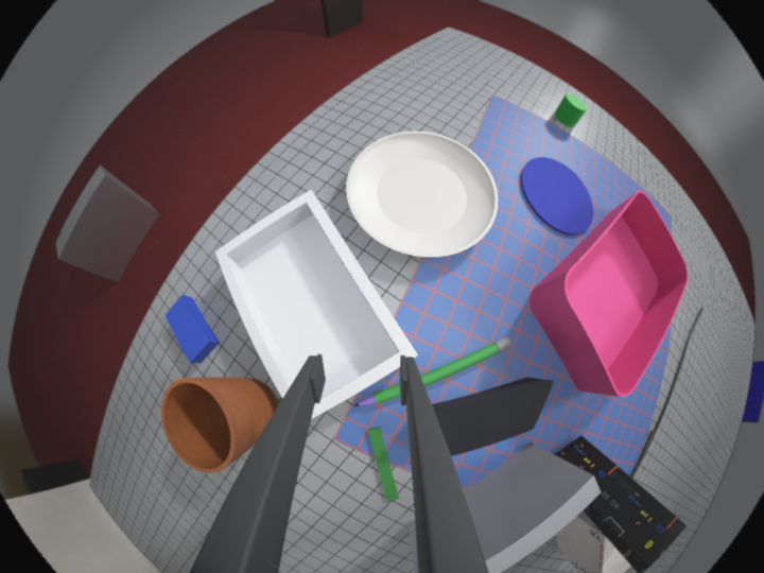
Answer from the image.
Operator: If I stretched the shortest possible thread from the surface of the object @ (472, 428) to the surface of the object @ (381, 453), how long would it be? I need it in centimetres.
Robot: 3.4
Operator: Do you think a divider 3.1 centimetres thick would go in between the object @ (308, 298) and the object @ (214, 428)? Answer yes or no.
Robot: No.
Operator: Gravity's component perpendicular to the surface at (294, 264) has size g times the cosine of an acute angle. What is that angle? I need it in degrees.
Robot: 0
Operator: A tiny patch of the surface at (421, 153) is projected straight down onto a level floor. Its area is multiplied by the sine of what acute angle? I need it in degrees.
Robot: 69
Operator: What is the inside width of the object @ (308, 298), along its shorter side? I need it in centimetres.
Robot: 8.1
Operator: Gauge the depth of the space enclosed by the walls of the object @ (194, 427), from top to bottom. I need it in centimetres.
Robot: 8.1
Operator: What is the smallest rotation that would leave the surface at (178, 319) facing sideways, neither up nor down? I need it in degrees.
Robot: 90
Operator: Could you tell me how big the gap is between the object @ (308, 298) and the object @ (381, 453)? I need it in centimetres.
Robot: 3.3
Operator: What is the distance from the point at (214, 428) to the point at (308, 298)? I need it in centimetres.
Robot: 13.3
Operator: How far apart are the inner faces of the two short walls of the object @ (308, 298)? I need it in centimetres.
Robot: 13.8
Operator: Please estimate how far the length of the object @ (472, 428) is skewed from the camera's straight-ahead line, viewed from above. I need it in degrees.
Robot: 82
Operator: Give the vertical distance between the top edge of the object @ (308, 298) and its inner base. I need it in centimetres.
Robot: 2.3
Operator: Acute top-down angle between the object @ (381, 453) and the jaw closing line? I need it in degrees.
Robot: 77
